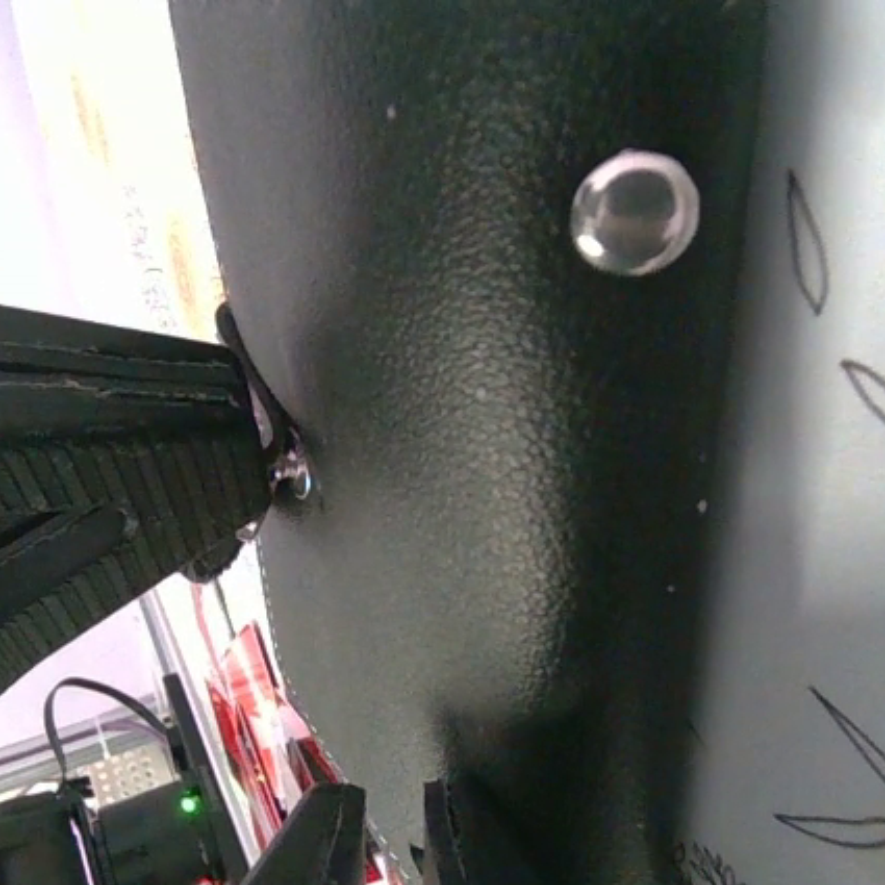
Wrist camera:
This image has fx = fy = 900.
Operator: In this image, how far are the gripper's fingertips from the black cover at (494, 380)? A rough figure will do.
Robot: 2 inches.
